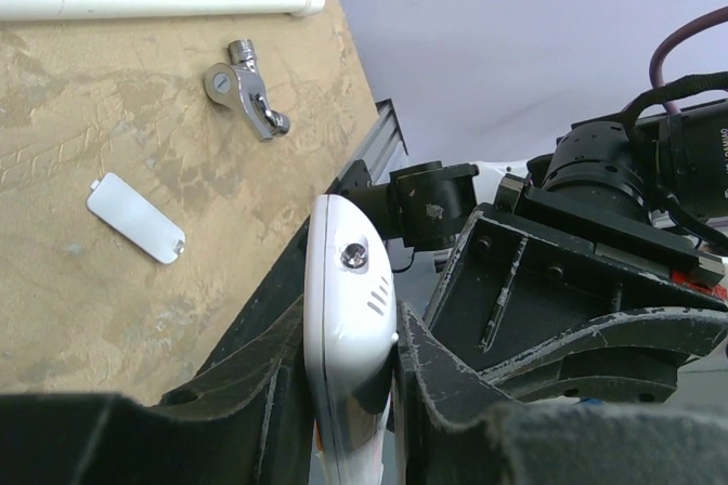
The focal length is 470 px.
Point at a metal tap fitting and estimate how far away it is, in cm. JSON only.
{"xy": [233, 83], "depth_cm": 34.1}
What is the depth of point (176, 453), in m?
0.04
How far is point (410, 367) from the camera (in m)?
0.09
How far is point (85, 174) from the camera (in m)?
0.25
